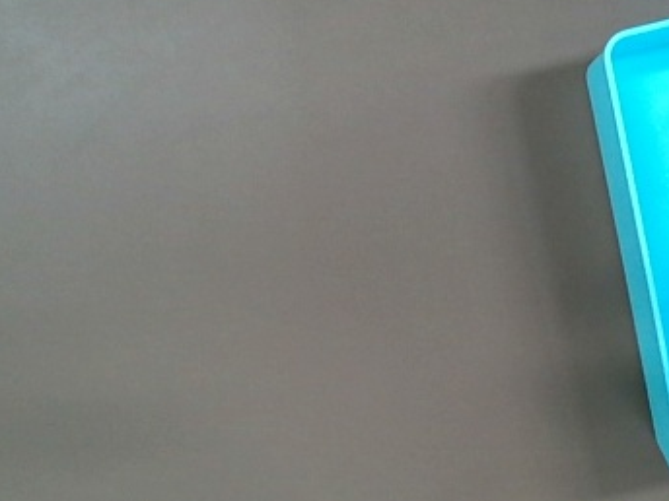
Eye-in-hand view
Give the depth of the spot at (314, 177) relative to the camera. Answer: approximately 21.7 inches
Give the depth of the spot at (496, 329) relative to the camera. Answer: approximately 21.7 inches
Give the depth of the spot at (561, 414) relative to the camera. Answer: approximately 21.9 inches
Give the depth of the spot at (236, 424) relative to the camera. Answer: approximately 23.1 inches
